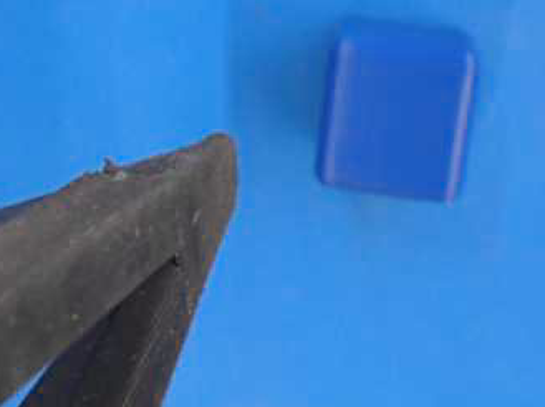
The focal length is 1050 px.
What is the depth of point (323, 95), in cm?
28.0
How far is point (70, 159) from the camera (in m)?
0.311
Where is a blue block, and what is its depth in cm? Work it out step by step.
Pixel: (395, 110)
Edge pixels: (386, 195), (407, 24)
Span in the image = sqrt((407 - 386)^2 + (195 - 24)^2) = 172 px
True span ≈ 4.9 cm
Distance = focal length * true span / span in the image = 1050 * 4.9 / 172 = 29.9 cm
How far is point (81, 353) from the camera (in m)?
0.133
